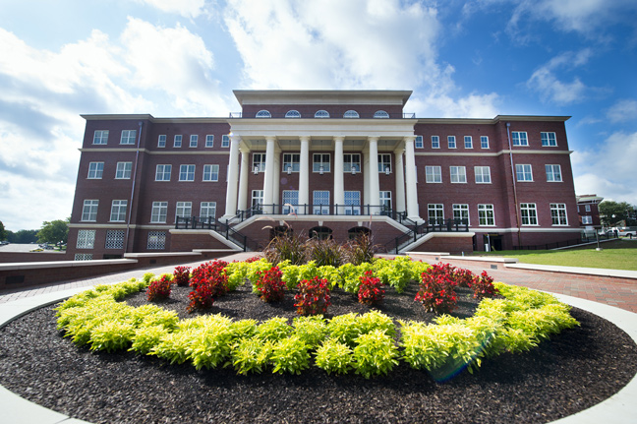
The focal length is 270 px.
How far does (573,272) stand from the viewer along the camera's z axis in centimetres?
880

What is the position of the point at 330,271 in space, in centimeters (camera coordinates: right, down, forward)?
(31, 148, 670)

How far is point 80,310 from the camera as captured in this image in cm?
467

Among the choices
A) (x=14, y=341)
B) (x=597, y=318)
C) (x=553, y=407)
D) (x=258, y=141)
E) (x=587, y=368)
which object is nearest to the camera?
(x=553, y=407)

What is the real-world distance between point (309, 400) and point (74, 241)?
124 ft

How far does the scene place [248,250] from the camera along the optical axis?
68.3 ft

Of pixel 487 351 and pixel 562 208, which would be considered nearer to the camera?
pixel 487 351

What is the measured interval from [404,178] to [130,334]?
29336 millimetres

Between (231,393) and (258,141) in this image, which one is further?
(258,141)

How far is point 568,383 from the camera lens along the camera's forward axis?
9.82 ft

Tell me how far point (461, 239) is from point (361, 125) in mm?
13536

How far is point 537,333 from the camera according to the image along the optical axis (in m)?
3.96

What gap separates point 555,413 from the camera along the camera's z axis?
247 cm

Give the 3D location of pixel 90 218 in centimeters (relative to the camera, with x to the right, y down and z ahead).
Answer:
(-2565, 78, 3012)

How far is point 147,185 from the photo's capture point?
31297 millimetres

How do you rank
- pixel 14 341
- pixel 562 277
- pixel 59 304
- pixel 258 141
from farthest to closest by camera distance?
1. pixel 258 141
2. pixel 562 277
3. pixel 59 304
4. pixel 14 341

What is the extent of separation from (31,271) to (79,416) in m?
9.54

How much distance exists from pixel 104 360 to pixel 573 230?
39206mm

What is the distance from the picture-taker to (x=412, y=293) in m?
6.71

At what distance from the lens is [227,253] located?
1859cm

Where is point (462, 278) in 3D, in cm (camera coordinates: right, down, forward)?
(366, 170, 679)

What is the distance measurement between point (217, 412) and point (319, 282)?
288 centimetres
